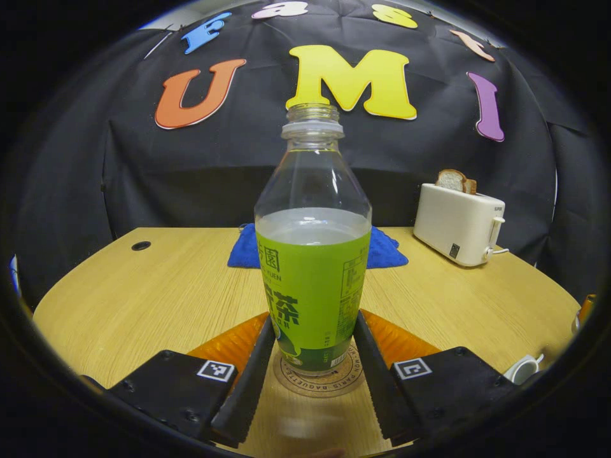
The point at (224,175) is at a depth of 461 mm.
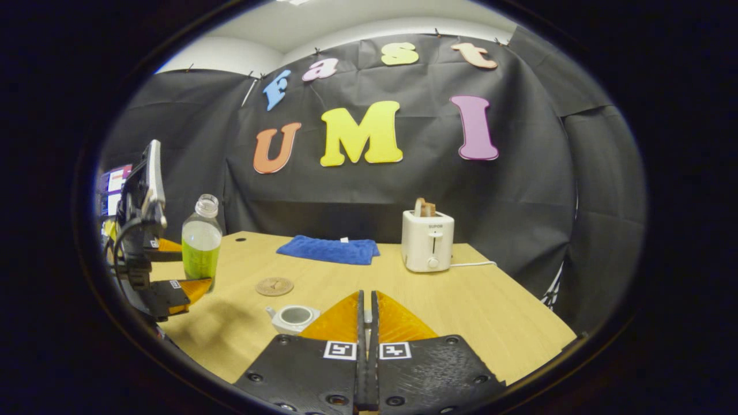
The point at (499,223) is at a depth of 591 mm.
